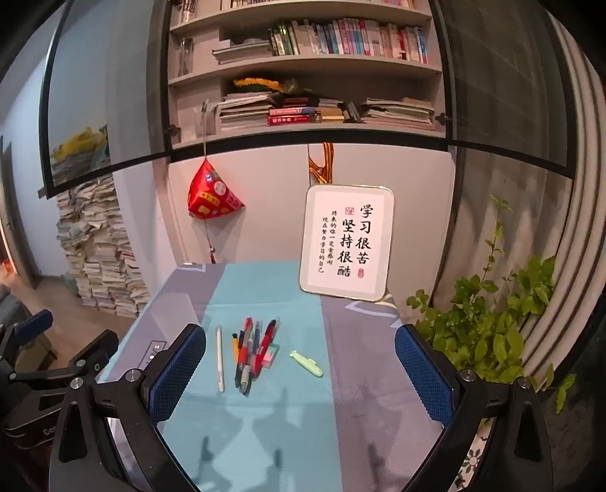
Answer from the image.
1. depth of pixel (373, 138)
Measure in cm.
68.1 centimeters or so.
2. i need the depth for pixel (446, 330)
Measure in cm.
Looks like 49.8 centimeters.
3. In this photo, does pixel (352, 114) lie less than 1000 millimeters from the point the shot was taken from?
yes
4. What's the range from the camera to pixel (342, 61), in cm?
The depth is 58.9 centimeters.
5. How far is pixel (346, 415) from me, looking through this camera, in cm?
I'd estimate 26.6 centimeters.
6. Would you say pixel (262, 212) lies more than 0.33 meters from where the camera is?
yes
